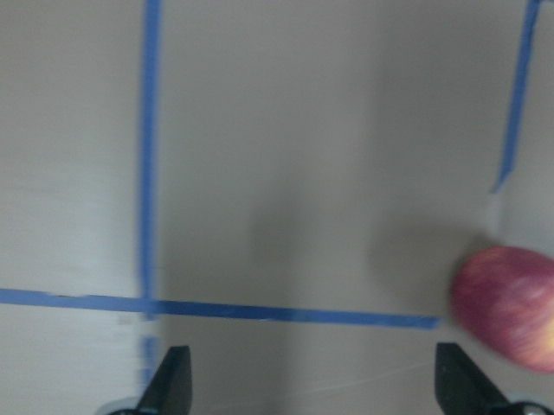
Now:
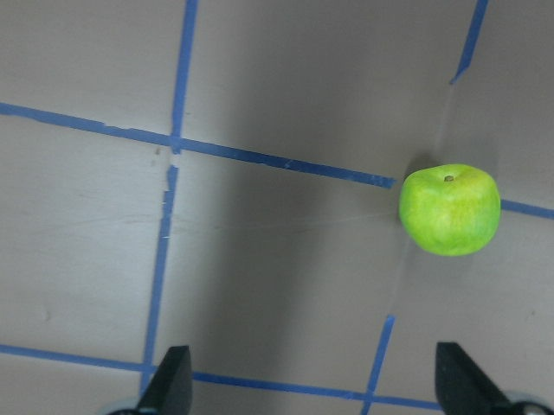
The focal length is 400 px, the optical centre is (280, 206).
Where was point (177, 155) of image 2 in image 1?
[151, 322]
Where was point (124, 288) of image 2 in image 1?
out of view
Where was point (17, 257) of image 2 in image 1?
out of view
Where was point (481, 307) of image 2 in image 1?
out of view
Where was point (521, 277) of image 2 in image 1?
out of view
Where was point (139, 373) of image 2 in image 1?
out of view
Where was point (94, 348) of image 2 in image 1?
out of view
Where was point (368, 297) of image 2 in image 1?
out of view
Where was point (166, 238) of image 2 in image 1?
out of view
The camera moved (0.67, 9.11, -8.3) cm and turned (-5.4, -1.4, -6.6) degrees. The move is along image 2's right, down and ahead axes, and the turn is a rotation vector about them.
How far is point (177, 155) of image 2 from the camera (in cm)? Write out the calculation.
Match in image 1: (151, 322)
Lens distortion: small
Without the rotation = (151, 322) rotated by (5.4, 1.4, 6.6) degrees = (154, 267)
Shift in y = 267 - 155 = 112 px
Pixels from centre = 267 - 206 = 61 px
Depth = (focal length · move down - pixels from centre · move ahead) / shift = (400 · 9.11 - 61 · (-8.3)) / 112 = (3644 - (-506.3)) / 112 = 4150.3 / 112 = 37.1 cm
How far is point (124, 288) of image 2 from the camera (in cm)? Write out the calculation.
Match in image 1: out of view, so can't triangulate
Estimated depth ≈ 39.6 cm
